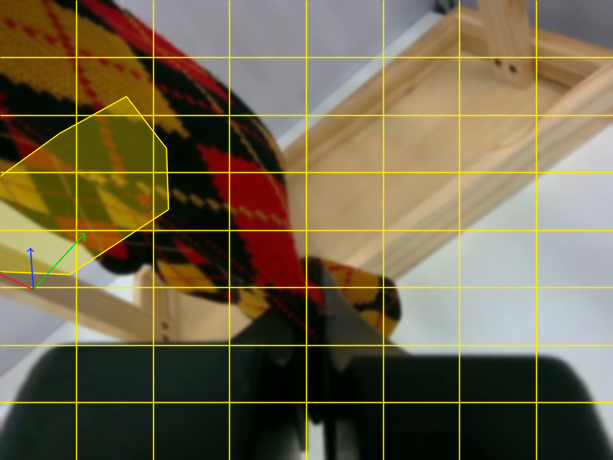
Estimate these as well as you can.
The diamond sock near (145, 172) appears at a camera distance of 8 centimeters.
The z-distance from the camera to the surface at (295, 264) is 9 centimeters.
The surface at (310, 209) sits 48 centimeters from the camera.
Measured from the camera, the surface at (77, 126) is 7 centimeters away.
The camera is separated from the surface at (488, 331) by 30 centimeters.
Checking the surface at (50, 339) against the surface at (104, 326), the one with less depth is the surface at (104, 326).
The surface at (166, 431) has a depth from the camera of 3 centimeters.
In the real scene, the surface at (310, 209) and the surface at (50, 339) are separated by 59 centimeters, point to point.
